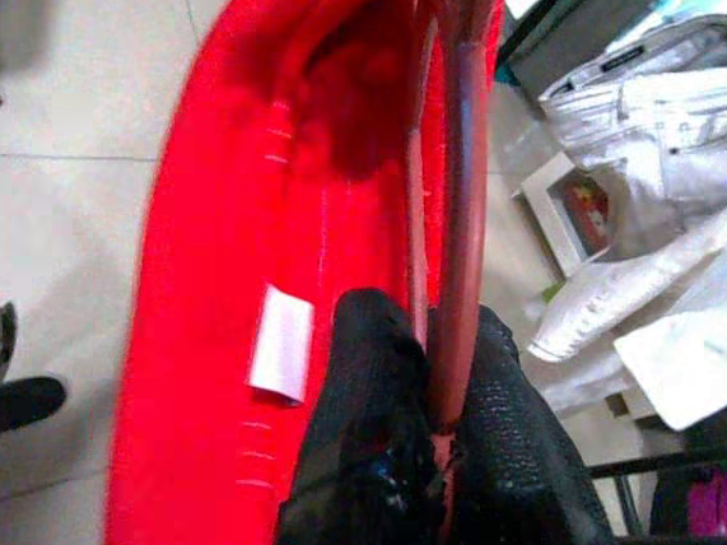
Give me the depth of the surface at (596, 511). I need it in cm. Its depth is about 5.5 cm.
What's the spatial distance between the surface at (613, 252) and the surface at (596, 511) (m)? Around 0.744 m, point to point.
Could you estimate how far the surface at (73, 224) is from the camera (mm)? The surface at (73, 224) sits about 874 mm away.
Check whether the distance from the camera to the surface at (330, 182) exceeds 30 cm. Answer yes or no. no
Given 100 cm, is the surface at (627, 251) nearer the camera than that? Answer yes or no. yes
